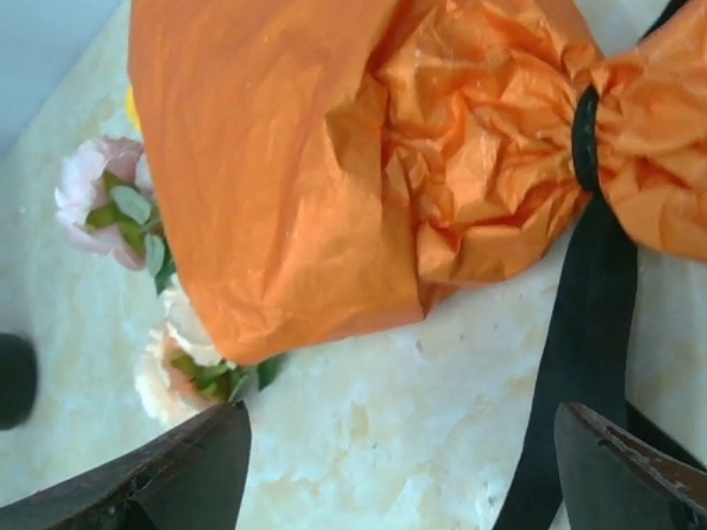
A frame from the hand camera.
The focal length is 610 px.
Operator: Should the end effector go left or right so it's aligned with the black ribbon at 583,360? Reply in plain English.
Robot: The side of the gripper that the black ribbon at 583,360 is on is the right.
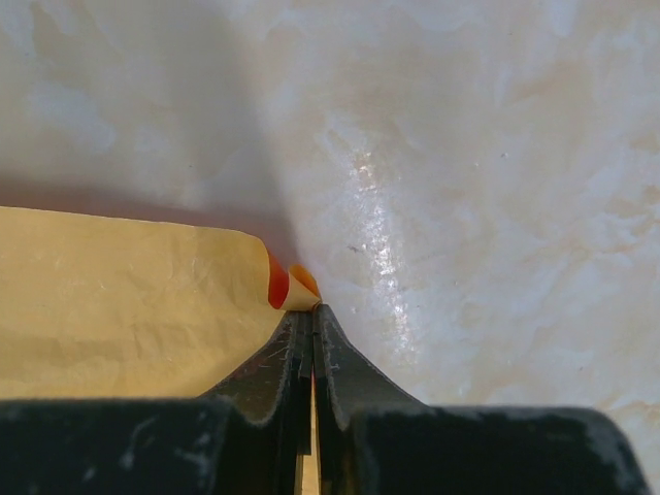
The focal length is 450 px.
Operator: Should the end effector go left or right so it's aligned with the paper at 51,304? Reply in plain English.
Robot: The side of the gripper that the paper at 51,304 is on is the left.
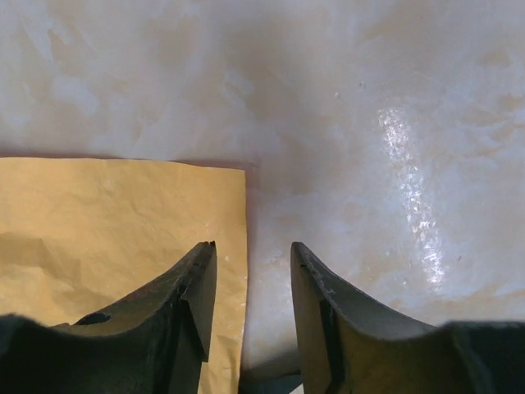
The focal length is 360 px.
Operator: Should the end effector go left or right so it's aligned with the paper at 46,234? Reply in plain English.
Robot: The side of the gripper that the paper at 46,234 is on is the left.
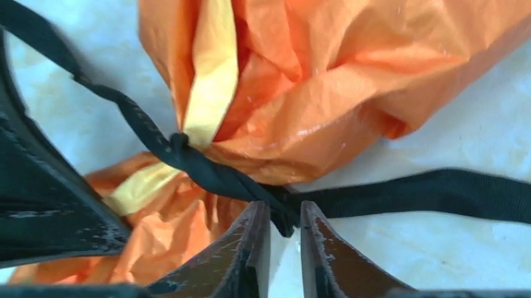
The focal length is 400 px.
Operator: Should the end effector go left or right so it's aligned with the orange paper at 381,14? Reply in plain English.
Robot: The side of the gripper that the orange paper at 381,14 is on is the right.
